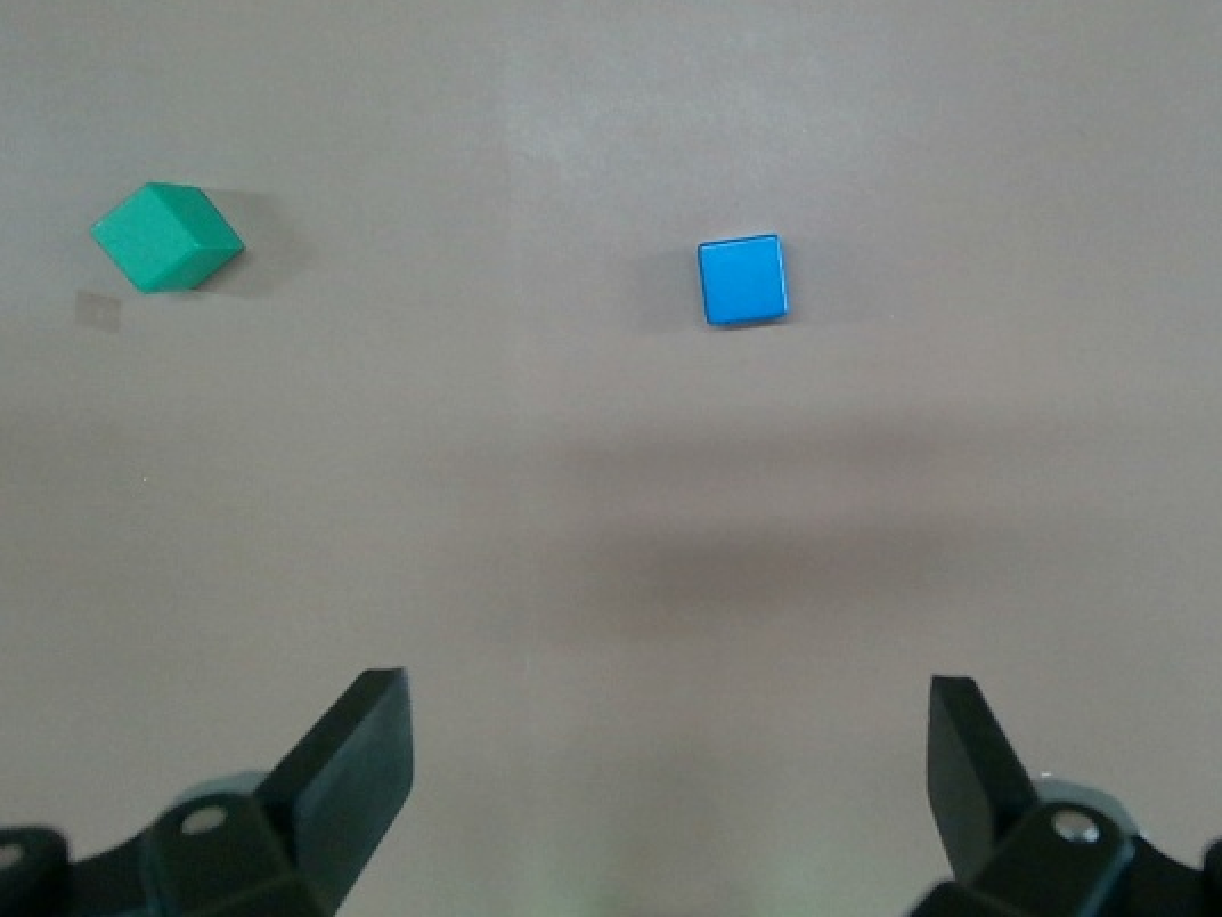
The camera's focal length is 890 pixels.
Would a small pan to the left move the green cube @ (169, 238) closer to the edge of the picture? no
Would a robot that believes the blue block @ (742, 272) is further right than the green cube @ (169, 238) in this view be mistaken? no
